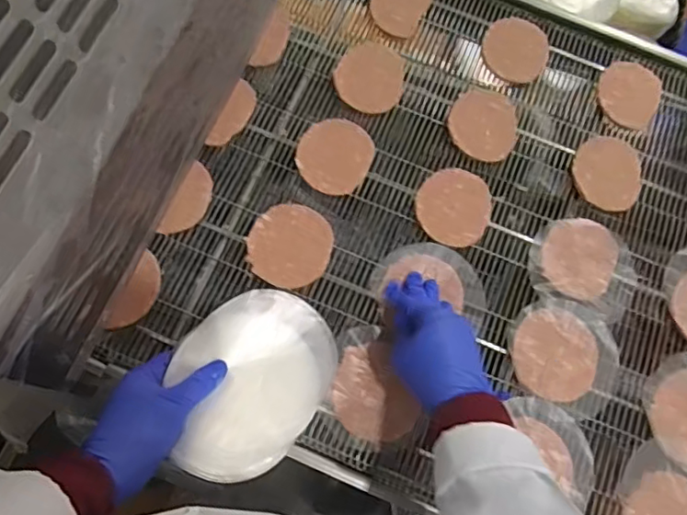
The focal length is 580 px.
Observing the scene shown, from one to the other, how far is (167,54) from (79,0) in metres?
0.080

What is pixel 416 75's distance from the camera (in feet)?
2.303

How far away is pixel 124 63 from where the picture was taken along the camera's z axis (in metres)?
0.430

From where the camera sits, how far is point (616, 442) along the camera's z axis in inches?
22.88

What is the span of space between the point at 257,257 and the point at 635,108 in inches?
19.29

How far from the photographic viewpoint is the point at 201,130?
0.576m

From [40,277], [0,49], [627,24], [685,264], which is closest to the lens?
[0,49]

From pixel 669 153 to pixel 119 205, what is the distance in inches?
24.50

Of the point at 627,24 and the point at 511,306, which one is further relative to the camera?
the point at 627,24

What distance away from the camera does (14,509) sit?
1.222 ft

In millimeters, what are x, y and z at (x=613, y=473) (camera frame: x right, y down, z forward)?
(267, 213, 572)

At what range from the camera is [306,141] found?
2.162 ft

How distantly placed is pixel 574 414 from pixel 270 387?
0.315 metres

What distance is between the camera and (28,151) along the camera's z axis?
1.255 feet

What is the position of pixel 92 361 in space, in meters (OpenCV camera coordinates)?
(-0.241, 0.100, 0.547)

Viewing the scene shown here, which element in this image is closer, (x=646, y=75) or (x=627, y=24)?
(x=646, y=75)

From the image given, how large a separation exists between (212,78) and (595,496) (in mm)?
555

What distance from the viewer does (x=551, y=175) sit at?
674 millimetres

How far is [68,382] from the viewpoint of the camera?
1.638ft

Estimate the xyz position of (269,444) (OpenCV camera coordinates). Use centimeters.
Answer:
(-6.1, 15.3, 46.8)

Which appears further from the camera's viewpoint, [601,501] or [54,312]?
[601,501]

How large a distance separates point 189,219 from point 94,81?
226mm

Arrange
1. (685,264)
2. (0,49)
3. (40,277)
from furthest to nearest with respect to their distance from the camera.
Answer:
(685,264)
(40,277)
(0,49)
